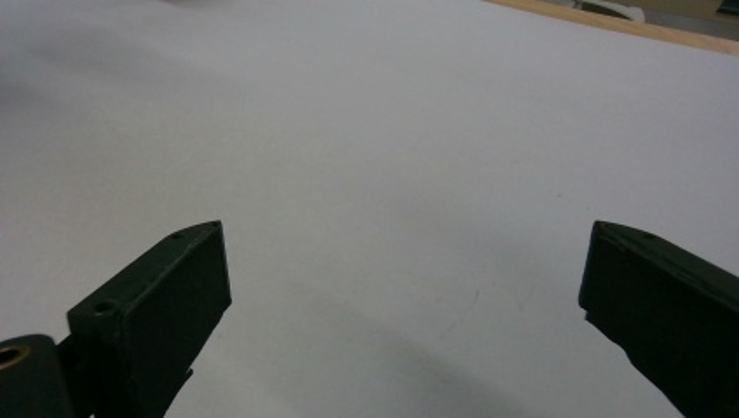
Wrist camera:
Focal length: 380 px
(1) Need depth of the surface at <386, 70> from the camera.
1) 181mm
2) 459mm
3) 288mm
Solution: 3
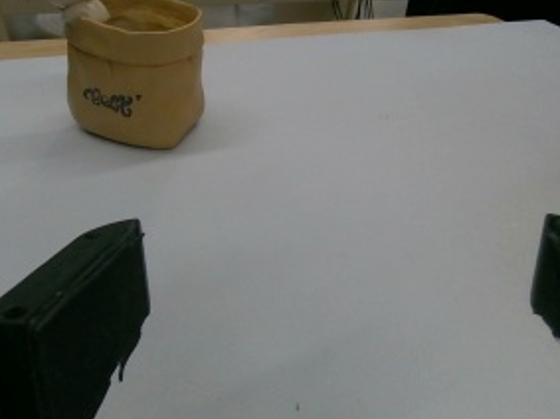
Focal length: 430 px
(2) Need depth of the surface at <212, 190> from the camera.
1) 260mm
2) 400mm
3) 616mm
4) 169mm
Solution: 1
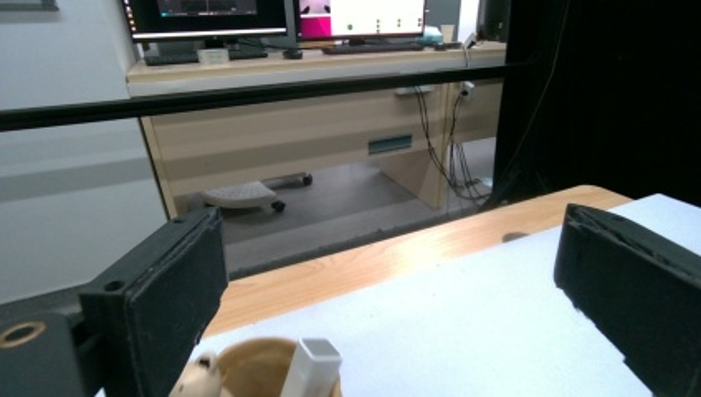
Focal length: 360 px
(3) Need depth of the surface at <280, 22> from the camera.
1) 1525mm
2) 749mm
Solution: 1
